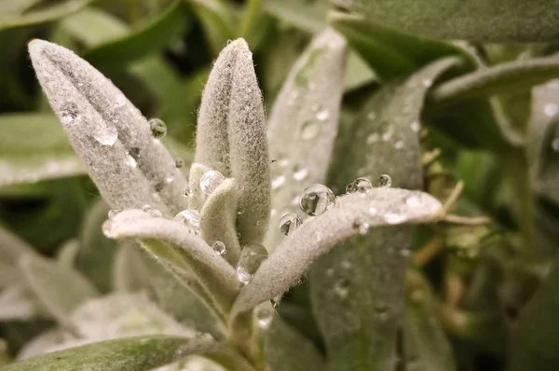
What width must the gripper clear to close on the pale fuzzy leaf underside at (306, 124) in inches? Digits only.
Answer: 0.4
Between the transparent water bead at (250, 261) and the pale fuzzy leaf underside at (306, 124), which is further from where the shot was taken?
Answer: pale fuzzy leaf underside
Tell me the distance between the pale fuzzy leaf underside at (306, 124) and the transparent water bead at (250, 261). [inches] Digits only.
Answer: 1.1
